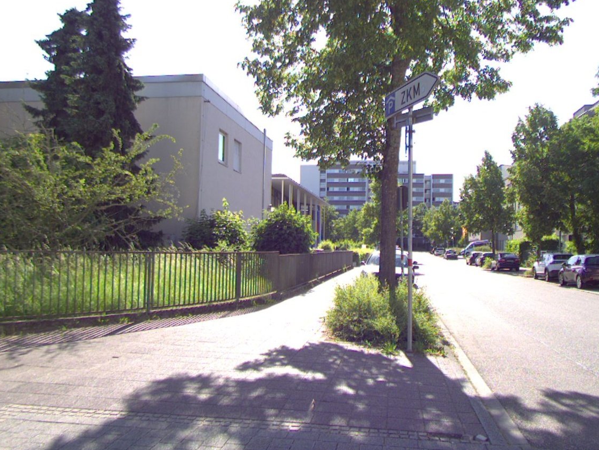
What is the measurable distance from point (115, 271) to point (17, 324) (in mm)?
3381

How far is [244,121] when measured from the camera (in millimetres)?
27943

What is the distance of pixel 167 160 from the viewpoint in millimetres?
22150

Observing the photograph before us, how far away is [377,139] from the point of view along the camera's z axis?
10527 millimetres

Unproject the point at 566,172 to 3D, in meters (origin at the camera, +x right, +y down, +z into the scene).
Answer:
(18.01, -3.41, 35.47)

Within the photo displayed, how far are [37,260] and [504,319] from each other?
9504 millimetres

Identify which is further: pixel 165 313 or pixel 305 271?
pixel 305 271

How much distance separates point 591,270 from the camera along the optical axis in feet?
74.1

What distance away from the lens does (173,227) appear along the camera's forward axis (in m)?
22.0

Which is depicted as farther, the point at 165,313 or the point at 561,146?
the point at 561,146

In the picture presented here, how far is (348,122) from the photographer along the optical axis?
1107cm

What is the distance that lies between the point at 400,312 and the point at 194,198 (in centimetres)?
1482

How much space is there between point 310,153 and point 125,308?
5.15 m

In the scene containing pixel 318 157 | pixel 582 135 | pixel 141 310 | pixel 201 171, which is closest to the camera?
pixel 141 310

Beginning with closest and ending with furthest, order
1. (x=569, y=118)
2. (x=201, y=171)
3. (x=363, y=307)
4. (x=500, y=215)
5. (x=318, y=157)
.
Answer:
(x=363, y=307), (x=318, y=157), (x=201, y=171), (x=569, y=118), (x=500, y=215)

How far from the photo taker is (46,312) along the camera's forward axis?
8.74m

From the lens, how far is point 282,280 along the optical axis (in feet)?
48.8

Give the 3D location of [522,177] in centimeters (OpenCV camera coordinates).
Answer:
(1402, -288, 3320)

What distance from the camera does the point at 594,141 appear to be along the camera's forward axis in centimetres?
2930

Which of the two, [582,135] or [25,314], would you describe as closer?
[25,314]

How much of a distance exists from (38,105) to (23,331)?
18.3 m

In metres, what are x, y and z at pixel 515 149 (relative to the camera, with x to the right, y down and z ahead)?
(13.39, -4.53, 32.75)

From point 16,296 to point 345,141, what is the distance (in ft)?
23.4
